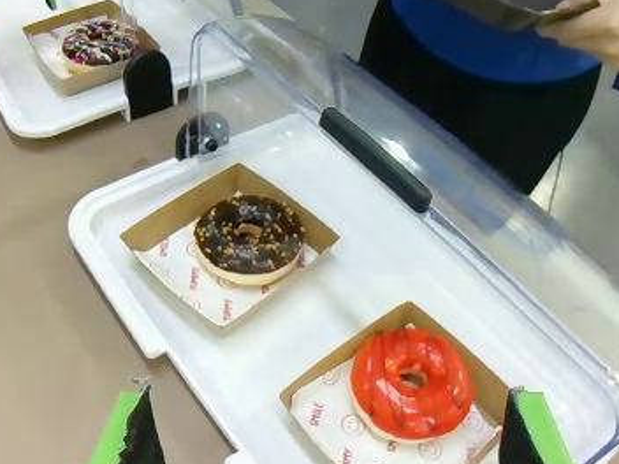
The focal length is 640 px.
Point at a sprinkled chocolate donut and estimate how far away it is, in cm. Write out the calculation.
Location: (248, 234)
Opposite edges: (196, 239), (303, 239)
Span in the image = 303 - 196 = 107 px
Physical span ≈ 9.2 cm
Distance from the camera = focal length * physical span / span in the image = 640 * 9.2 / 107 = 55.0 cm
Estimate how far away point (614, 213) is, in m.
2.088
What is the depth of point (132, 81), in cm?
64.1
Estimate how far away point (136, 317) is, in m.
0.476
